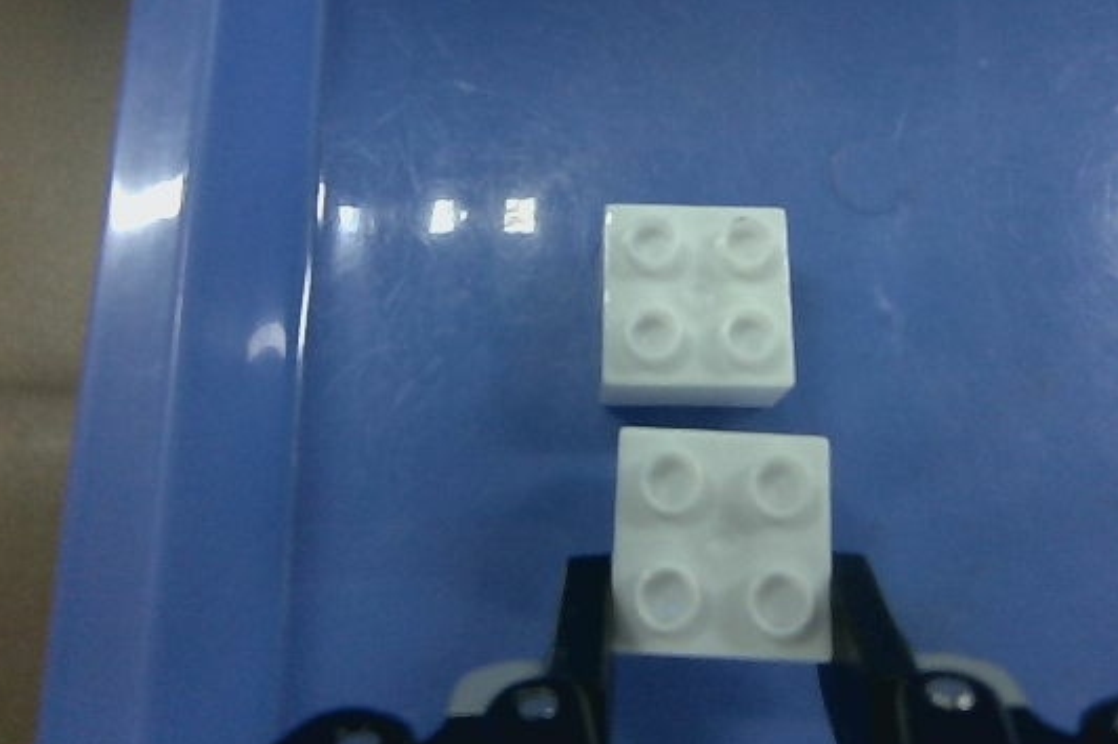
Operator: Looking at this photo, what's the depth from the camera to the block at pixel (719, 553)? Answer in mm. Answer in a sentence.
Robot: Measured from the camera, the block at pixel (719, 553) is 141 mm away.
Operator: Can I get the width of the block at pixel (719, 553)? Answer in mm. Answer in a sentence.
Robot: From the image, the width of the block at pixel (719, 553) is estimated at 31 mm.
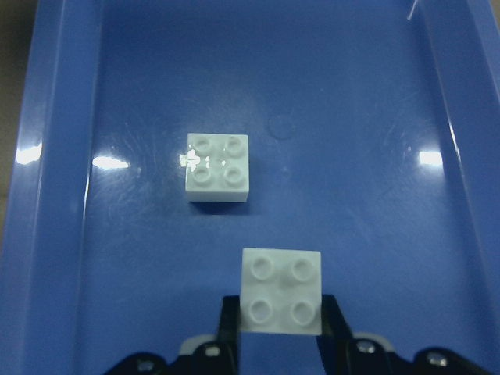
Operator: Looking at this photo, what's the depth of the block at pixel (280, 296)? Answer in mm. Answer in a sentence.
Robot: Measured from the camera, the block at pixel (280, 296) is 142 mm away.
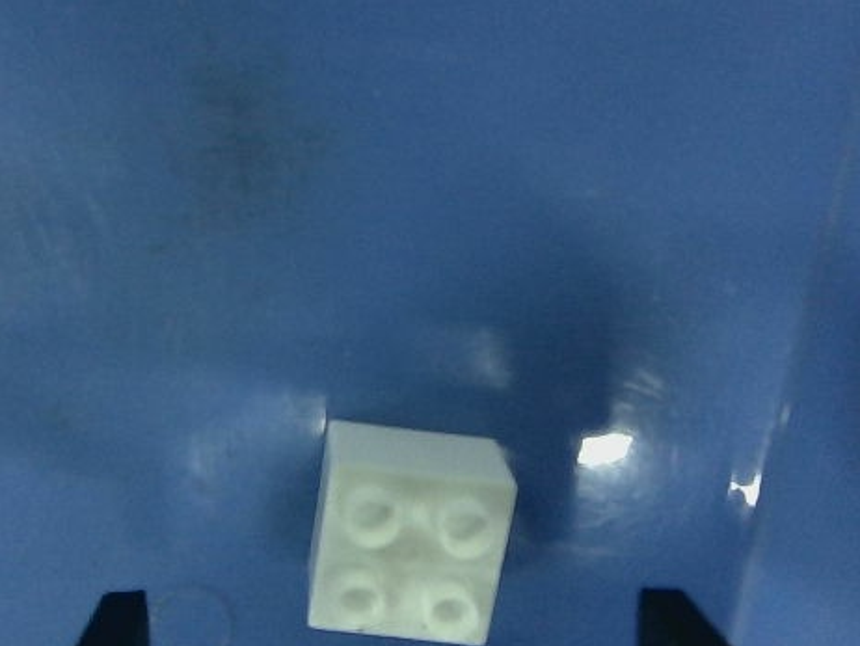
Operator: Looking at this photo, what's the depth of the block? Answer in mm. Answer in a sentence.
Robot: Measured from the camera, the block is 165 mm away.
